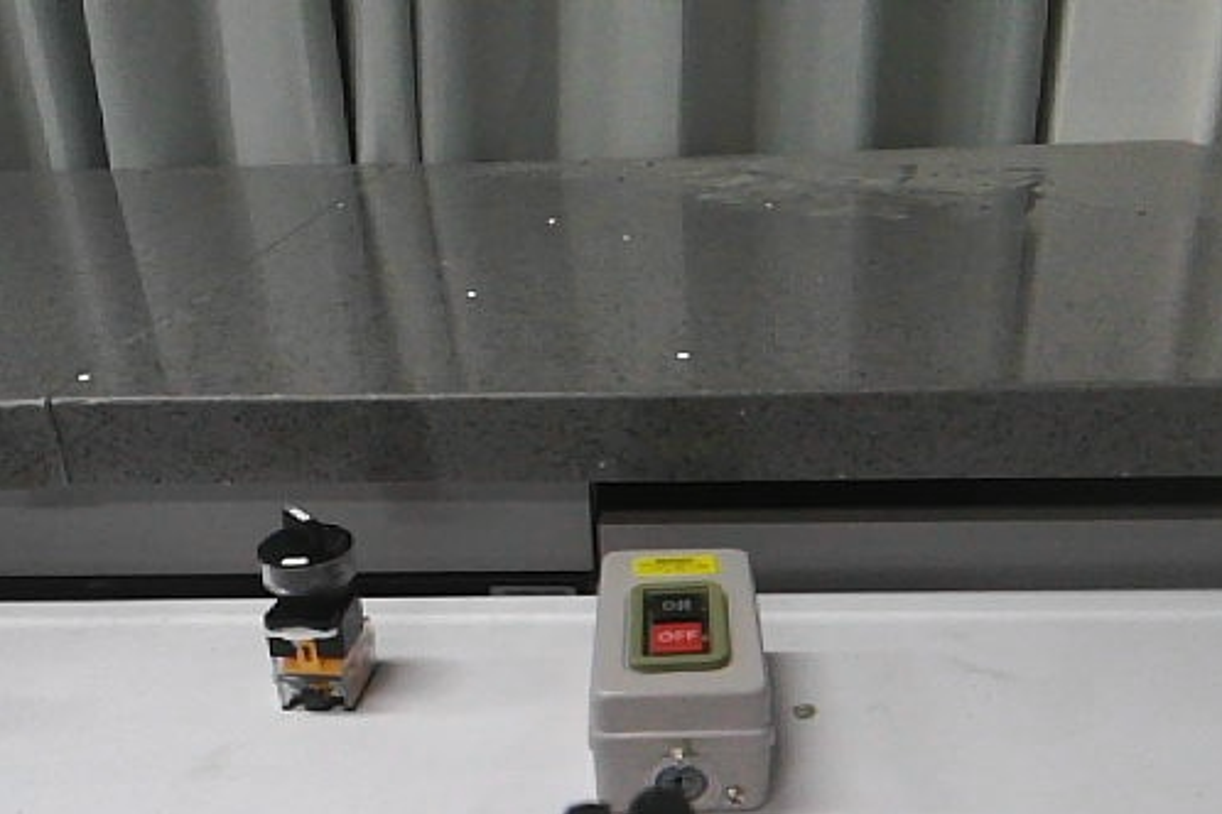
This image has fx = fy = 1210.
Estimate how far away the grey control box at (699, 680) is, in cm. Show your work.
True size ≈ 5.6 cm
Opposite edges: (592, 680), (769, 680)
Size in pixels = 769 − 592 = 177 px
Distance = focal length × true size / size in pixels = 1210 × 5.6 / 177 = 38.3 cm
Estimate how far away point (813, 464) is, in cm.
49.2
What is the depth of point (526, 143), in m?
1.100
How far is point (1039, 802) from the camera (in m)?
0.397
